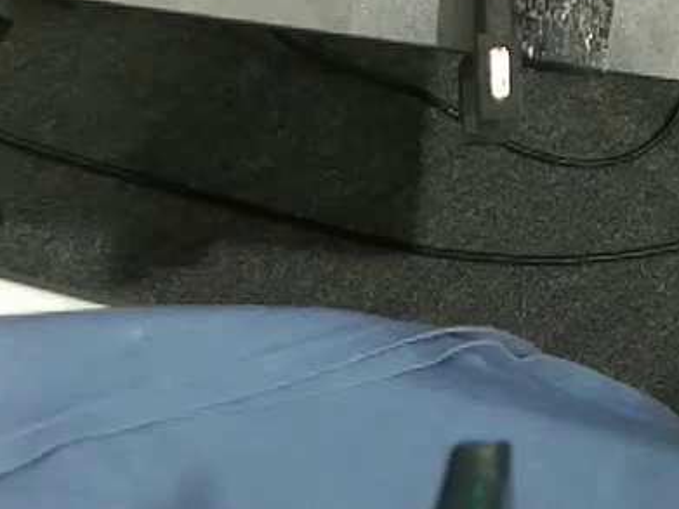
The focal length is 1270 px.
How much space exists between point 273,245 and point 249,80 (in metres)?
0.167

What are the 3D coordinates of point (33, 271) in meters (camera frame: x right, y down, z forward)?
(-0.300, 0.020, 1.383)

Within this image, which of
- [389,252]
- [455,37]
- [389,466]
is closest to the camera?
[455,37]

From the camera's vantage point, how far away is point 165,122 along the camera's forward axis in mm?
1352

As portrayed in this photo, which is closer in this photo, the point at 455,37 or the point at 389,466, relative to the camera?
the point at 455,37

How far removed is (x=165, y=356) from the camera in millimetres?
606

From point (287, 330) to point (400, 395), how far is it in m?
0.059

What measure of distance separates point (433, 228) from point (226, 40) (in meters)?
0.276

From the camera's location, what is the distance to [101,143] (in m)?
1.363

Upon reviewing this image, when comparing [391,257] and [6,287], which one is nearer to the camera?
[6,287]

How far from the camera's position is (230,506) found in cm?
60.8

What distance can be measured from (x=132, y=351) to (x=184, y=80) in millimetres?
773

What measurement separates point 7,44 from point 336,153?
336 millimetres

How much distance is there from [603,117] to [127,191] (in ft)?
1.598

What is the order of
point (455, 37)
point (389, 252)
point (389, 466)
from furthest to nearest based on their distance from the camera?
point (389, 252) > point (389, 466) > point (455, 37)

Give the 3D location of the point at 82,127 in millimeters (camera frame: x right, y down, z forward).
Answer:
(-248, -125, 1365)

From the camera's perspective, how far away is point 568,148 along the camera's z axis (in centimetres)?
129.0

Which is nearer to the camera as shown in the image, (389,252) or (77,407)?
(77,407)

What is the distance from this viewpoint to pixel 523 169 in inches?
51.15

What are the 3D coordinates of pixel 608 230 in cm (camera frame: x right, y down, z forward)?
(27.5, -2.6, 129.0)

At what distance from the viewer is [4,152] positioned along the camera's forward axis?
1.376 metres

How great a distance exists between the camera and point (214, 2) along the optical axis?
1.783 ft

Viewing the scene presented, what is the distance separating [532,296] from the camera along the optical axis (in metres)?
1.307
